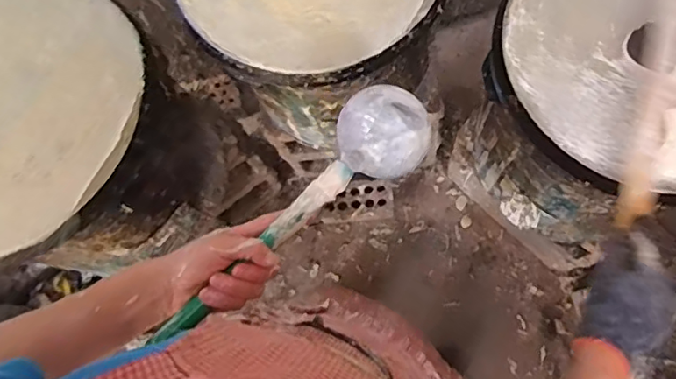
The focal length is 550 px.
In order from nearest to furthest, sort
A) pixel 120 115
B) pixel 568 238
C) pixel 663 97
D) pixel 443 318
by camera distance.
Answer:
pixel 663 97 < pixel 120 115 < pixel 568 238 < pixel 443 318

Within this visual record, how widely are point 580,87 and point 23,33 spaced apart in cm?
72.6

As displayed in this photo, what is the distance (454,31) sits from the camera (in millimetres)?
1619

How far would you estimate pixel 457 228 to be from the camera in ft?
4.840

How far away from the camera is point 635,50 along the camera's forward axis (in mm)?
646

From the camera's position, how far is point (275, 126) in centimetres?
110.5

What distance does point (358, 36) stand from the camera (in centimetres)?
72.0

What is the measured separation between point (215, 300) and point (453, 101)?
1303 mm

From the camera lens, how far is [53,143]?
71.4 cm

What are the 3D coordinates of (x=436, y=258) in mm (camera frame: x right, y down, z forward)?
(264, 177, 1465)

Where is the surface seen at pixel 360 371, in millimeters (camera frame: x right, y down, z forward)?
(18, 119, 385)

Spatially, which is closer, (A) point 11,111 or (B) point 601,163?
(B) point 601,163

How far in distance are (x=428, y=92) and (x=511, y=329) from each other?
0.676 m

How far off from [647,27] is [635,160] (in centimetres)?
18.1

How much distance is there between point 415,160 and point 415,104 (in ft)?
0.190

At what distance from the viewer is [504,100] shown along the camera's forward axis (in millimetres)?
689

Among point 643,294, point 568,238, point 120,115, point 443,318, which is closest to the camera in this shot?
point 643,294

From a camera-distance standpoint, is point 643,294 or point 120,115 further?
point 120,115

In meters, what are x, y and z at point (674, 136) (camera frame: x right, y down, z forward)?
(0.396, -0.061, 0.609)

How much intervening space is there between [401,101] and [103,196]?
1.274 ft

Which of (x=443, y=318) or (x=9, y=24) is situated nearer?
(x=9, y=24)

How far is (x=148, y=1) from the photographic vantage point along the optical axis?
127.8 cm

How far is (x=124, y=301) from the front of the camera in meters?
0.509
